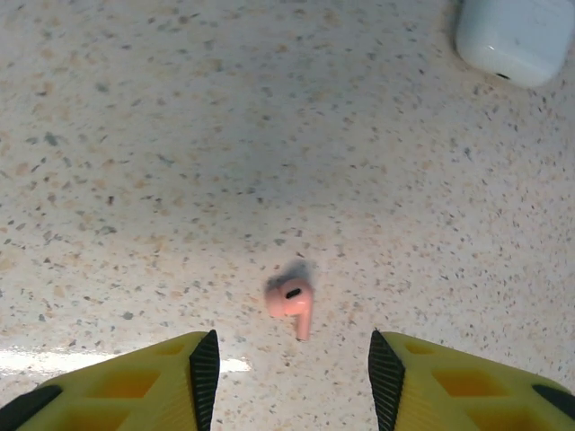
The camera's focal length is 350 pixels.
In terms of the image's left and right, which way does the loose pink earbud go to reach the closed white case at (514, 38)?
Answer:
Right
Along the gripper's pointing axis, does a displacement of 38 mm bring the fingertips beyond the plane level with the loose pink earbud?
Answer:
No
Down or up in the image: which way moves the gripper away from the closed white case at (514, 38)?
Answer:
Down
